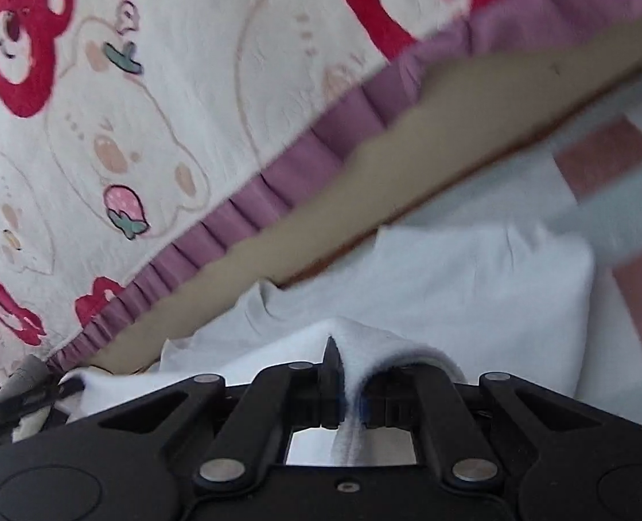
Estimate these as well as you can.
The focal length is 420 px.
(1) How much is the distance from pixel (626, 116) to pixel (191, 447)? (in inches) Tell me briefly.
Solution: Approximately 13.2 inches.
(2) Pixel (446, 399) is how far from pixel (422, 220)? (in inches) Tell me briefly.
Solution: Close to 11.8 inches.
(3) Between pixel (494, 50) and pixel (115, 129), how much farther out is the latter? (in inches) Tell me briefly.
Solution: by 6.6 inches
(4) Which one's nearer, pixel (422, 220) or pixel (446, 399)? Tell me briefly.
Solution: Should be pixel (446, 399).
